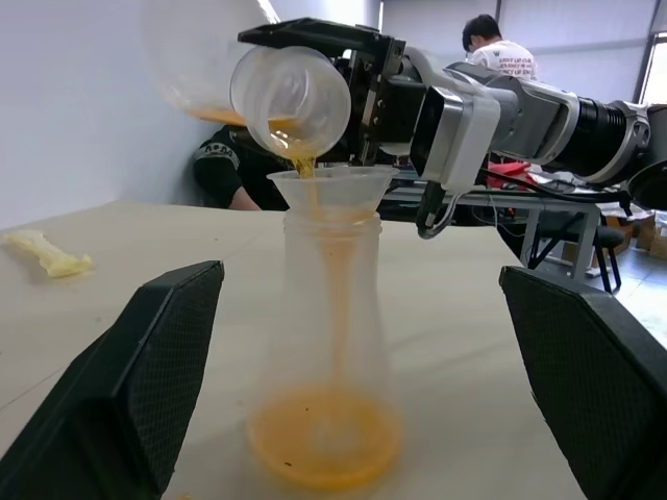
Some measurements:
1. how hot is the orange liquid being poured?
i can't tell its temperature from a photo.
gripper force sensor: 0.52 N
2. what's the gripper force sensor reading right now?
the gripper force sensor reads 0.52 N.
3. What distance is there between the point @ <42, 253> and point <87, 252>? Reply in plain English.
About 0.048 m, straight-line.
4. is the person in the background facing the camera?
no, they have their back to the camera.
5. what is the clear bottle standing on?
a pale tabletop
